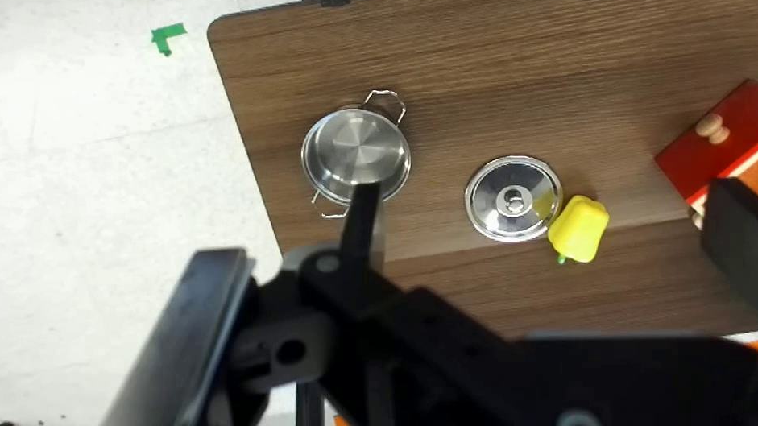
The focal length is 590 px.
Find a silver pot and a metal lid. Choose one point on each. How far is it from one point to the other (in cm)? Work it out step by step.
Silver pot: pixel (354, 153), depth ≈ 57.4 cm
Metal lid: pixel (512, 193), depth ≈ 59.0 cm
Gap in the image plane ≈ 16.0 cm
Depth gap = 59.0 - 57.4 = 1.6 cm
Straight-line distance = √(gap in the image plane² + depth gap²) = √(16.0² + 1.6²) = 16.1 cm
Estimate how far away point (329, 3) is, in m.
0.437
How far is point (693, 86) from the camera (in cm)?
54.8
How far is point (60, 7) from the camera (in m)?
1.251
